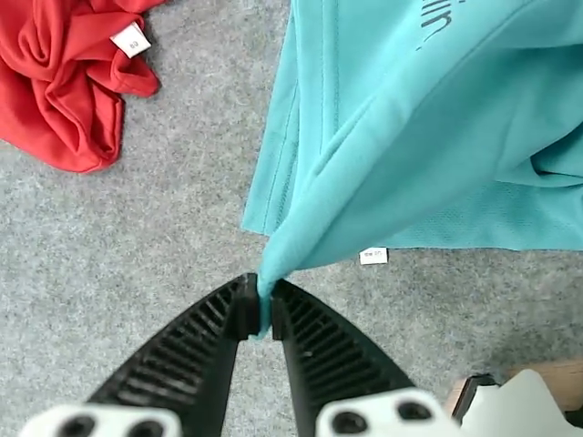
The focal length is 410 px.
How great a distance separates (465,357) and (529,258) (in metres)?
0.06

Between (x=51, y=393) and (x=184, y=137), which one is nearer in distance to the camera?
(x=184, y=137)

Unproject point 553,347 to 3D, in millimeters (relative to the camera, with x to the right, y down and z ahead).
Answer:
(130, 63, 199)

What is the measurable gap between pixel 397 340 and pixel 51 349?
0.822 ft

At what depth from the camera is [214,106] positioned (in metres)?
0.24

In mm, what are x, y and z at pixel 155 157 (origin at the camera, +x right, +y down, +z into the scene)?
(-78, -35, 255)

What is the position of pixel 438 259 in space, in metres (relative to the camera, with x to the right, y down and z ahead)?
(0.078, 0.022, 0.209)

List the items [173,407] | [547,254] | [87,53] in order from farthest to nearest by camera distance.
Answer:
[87,53], [547,254], [173,407]

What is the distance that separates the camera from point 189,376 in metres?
0.09

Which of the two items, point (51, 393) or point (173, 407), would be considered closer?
point (173, 407)

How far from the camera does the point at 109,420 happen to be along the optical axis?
7.4 cm

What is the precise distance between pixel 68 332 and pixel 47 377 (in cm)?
4.7

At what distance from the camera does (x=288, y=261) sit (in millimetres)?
127

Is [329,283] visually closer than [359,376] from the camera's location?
No

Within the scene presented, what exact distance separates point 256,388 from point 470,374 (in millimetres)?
122

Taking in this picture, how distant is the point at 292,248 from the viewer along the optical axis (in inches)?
4.98

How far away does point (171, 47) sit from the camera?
0.24m

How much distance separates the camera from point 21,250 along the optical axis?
0.30 m

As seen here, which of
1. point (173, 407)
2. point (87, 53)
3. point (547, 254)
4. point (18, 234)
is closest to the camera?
point (173, 407)

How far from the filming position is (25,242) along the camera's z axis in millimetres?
301

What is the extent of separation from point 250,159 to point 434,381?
154 mm

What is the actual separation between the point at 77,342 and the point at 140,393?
10.00 inches

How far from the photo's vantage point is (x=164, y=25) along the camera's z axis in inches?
9.43
